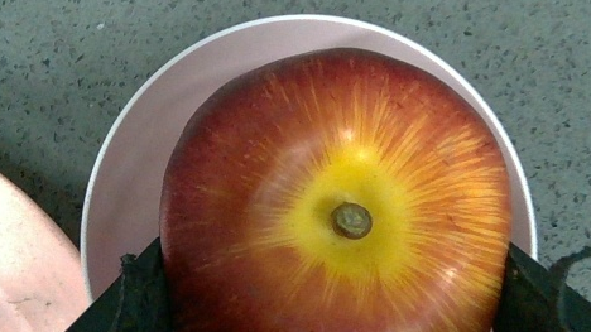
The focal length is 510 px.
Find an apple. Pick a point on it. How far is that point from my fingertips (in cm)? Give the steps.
Where the fingertips would meet: at (329, 255), depth: about 10.2 cm
Apple: at (336, 216), depth: about 8.4 cm
Forward = object depth - fingertip depth = 8.4 - 10.2 = -1.8 cm
Right of the fingertips: about -0.1 cm
Down from the fingertips: about -1.0 cm
Distance = sqrt(forward^2 + right^2 + down^2) = sqrt((-1.8)^2 + (-0.1)^2 + (-1.0)^2) = 2.1 cm
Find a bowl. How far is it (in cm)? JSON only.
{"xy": [120, 213], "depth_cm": 13.2}
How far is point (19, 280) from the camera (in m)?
0.15
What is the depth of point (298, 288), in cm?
8.3
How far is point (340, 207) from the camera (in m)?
0.09
